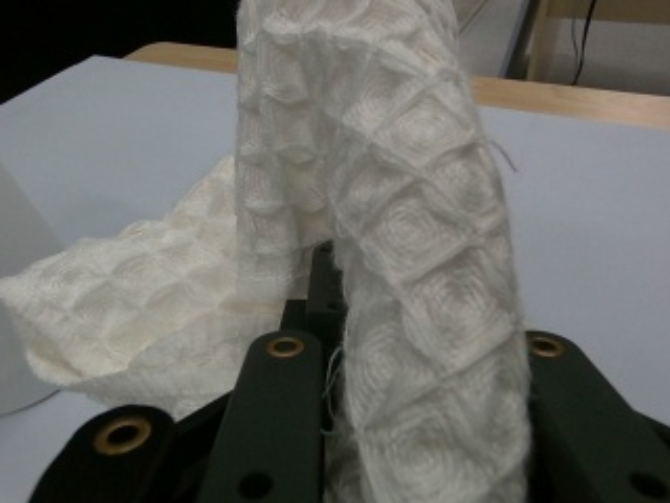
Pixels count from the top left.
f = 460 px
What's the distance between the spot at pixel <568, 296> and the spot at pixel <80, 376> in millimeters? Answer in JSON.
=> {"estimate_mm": 218}
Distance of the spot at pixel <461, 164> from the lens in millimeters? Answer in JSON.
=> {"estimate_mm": 67}
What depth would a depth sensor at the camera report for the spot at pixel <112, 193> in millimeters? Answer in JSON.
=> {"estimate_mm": 349}
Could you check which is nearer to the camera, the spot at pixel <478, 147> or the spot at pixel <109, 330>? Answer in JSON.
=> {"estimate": "spot at pixel <478, 147>"}
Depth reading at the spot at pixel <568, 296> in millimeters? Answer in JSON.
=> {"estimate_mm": 231}
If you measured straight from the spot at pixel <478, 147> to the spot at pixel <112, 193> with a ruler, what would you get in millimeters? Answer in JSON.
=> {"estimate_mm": 340}
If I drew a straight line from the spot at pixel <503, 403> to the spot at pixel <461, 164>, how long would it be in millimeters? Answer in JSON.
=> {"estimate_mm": 34}
